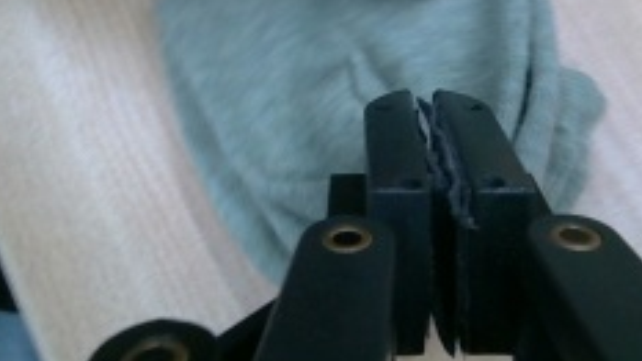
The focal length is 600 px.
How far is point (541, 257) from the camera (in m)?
0.06
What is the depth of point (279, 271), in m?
0.11
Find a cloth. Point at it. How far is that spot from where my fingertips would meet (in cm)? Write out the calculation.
Where the fingertips would meet: at (418, 133), depth ~ 11.2 cm
Cloth: at (296, 34), depth ~ 11.9 cm
Forward = object depth - fingertip depth = 11.9 - 11.2 = 0.7 cm
Right of the fingertips ~ -2.4 cm
Down from the fingertips ~ -1.9 cm
Distance = sqrt(forward**2 + right**2 + down**2) = sqrt(0.7**2 + (-2.4)**2 + (-1.9)**2) = 3.1 cm
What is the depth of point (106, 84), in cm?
13.7
